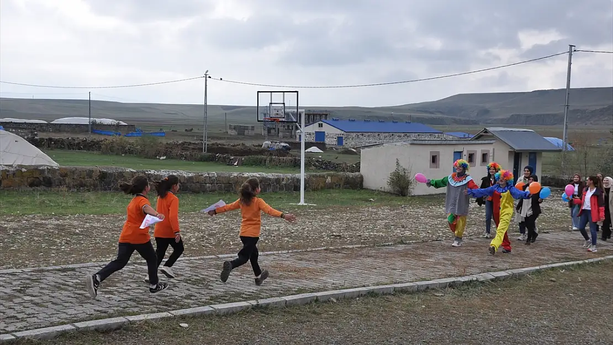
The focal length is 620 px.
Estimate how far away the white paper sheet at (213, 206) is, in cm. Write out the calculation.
Opposite edges: (201, 210), (224, 202)
Physical size ≈ 32.4 cm
Apparent size = √((224 - 201)² + (210 - 202)²) = 24 px
Depth = focal length × physical size / apparent size = 620 × 32.4 / 24 = 837.0 cm
